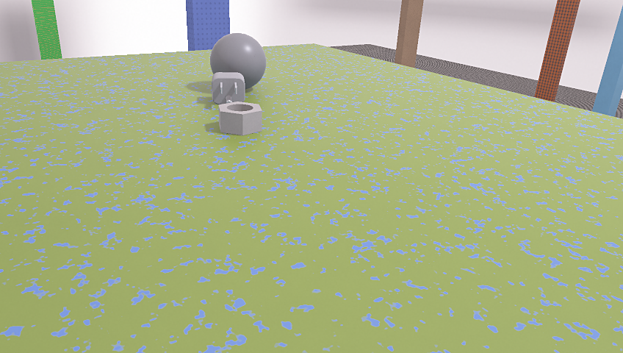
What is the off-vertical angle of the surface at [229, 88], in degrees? 0
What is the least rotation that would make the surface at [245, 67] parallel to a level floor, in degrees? 90
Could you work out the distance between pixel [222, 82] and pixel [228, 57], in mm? 39
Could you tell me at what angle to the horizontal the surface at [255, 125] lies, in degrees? 90
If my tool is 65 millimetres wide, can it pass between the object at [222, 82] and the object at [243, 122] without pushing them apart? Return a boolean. false
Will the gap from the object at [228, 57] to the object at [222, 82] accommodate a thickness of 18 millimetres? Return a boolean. false
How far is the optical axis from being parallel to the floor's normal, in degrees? 67
